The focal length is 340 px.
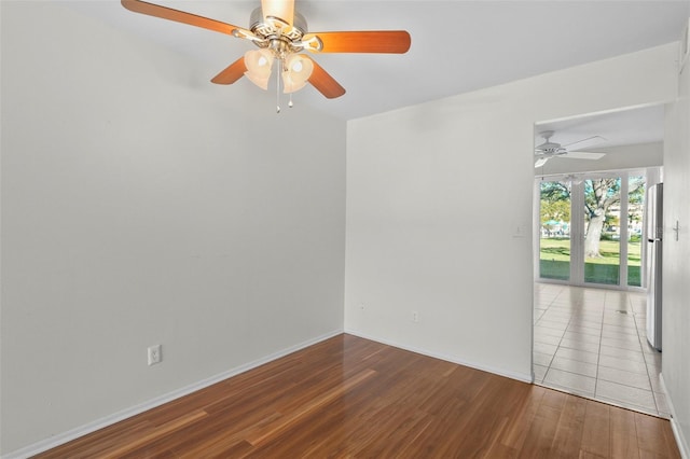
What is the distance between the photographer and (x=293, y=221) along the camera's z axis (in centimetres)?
343

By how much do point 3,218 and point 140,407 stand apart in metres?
1.44

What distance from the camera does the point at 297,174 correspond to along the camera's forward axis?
344cm

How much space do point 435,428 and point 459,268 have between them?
1.48m

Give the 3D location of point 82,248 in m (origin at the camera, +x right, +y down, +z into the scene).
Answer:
(-1.60, 0.12, 2.07)

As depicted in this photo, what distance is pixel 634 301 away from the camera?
5.74 m

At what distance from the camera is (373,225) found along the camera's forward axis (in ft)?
12.6

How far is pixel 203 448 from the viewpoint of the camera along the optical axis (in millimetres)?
1963

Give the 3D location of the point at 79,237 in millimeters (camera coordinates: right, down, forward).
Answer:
(-1613, 49, 2055)

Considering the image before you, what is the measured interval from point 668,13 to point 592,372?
2.74 m

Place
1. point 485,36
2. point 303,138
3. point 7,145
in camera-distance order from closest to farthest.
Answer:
point 7,145, point 485,36, point 303,138

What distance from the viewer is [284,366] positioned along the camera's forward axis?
3.08 meters

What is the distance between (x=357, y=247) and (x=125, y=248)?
2.38 meters

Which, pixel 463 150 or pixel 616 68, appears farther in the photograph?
pixel 463 150

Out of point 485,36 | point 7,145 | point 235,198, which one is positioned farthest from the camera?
point 235,198

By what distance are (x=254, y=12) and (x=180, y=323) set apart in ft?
7.02

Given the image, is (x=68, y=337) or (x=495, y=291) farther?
(x=495, y=291)

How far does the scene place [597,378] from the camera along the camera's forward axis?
2.87m

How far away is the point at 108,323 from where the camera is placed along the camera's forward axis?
218 cm

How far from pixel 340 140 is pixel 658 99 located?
276 centimetres

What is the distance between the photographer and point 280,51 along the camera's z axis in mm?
1802

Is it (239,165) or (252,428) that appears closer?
(252,428)

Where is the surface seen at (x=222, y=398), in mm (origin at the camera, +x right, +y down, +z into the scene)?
(-914, 1260, 2527)
